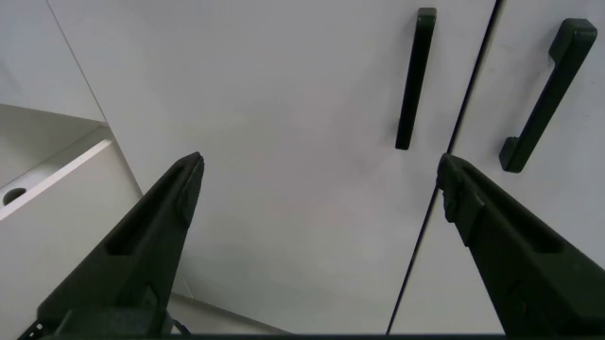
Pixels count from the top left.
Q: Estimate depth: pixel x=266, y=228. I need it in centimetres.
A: Around 40.4 centimetres.
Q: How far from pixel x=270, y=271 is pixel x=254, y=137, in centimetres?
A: Around 24.7 centimetres.
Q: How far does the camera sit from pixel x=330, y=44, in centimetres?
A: Around 22.8 centimetres.
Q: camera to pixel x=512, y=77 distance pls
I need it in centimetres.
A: Around 20.7 centimetres.
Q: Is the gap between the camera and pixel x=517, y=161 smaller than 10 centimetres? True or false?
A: False.
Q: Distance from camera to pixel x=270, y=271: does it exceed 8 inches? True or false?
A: True.
